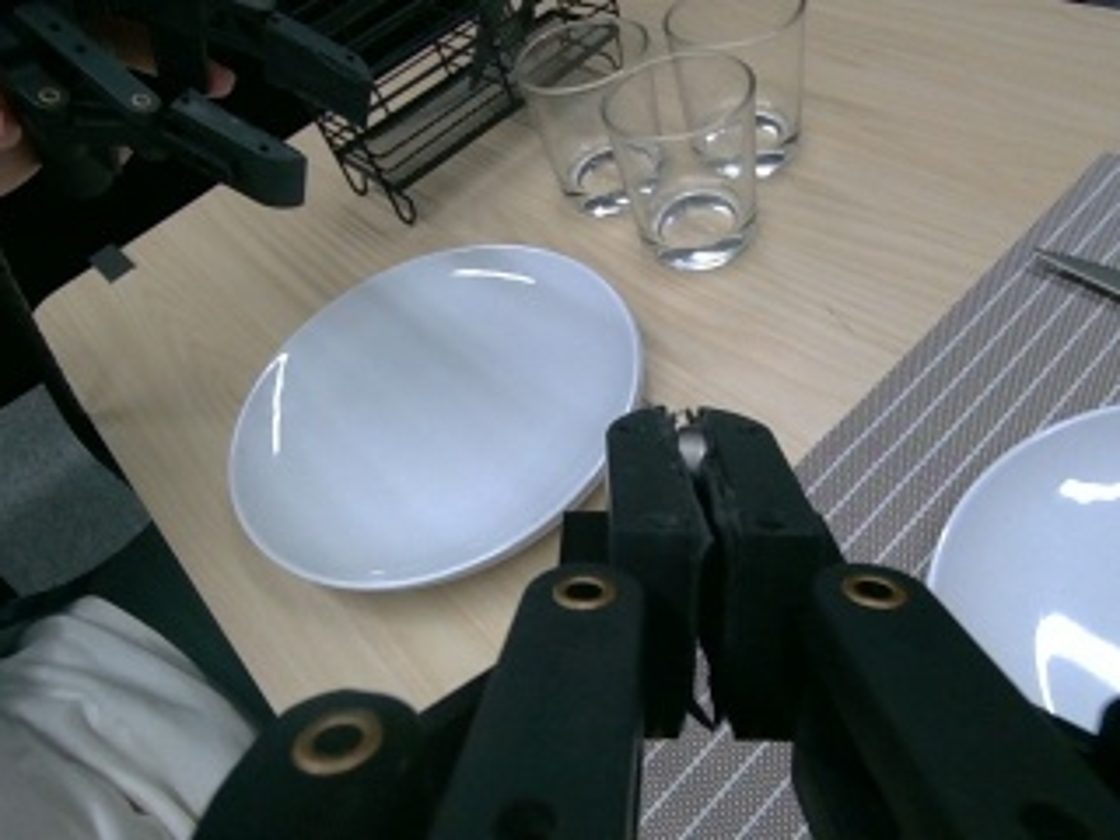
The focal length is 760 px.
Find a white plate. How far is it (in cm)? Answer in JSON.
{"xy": [432, 407], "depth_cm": 38.1}
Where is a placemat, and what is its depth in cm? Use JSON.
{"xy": [1034, 355], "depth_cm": 32.8}
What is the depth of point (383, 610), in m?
0.321
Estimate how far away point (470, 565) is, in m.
0.296
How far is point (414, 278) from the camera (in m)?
0.421
